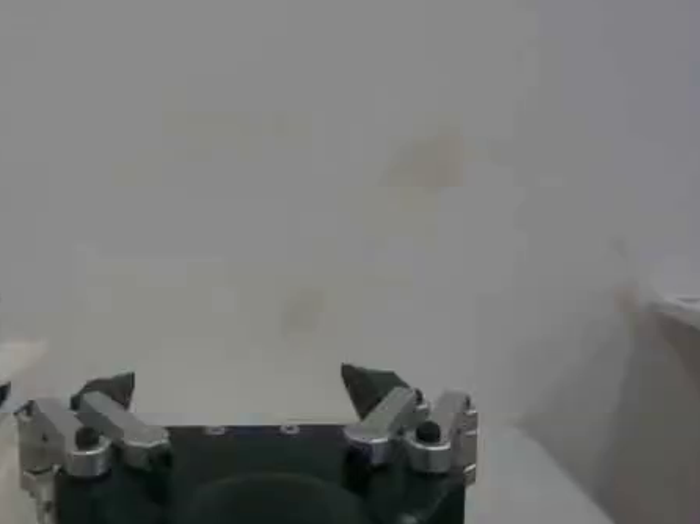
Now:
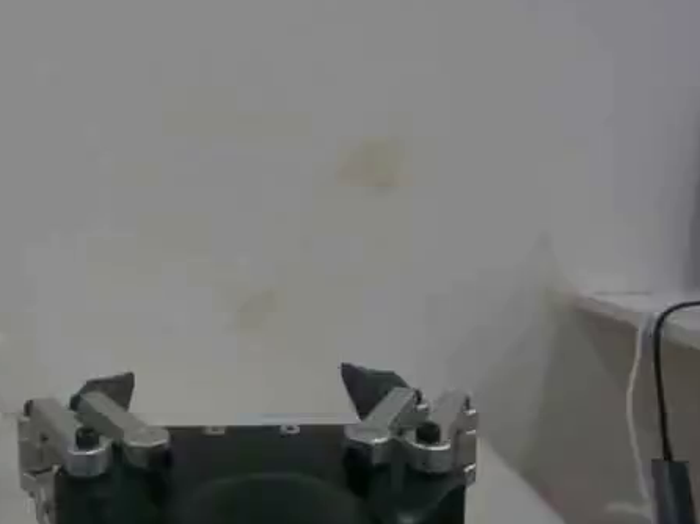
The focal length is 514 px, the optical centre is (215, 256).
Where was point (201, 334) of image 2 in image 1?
[247, 338]
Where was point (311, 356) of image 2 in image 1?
[361, 362]
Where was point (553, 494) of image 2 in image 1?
[629, 516]
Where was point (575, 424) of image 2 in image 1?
[655, 441]
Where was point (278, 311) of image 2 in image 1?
[327, 315]
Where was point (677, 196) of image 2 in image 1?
out of view
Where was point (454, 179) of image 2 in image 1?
[517, 176]
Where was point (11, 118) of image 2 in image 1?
[57, 122]
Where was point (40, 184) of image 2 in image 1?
[85, 187]
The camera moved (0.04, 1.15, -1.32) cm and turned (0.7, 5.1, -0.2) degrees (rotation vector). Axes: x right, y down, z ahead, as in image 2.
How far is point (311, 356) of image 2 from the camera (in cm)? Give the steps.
Same point in image 1: (361, 362)
Lens distortion: small
Without the rotation = (361, 362) rotated by (-0.7, -5.1, 0.2) degrees = (313, 367)
Parallax in y = 367 - 356 = 11 px
Pixels from centre = 367 - 256 = 111 px
Depth = (focal length · move down - pixels from centre · move ahead) / parallax = (514 · 1.15 - 111 · (-1.32)) / 11 = (591.1 - (-146.52)) / 11 = 737.62 / 11 = 67.1 cm
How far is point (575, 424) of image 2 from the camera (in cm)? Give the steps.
Same point in image 1: (655, 441)
Lens distortion: too large to triangulate
Depth ≈ 67.1 cm
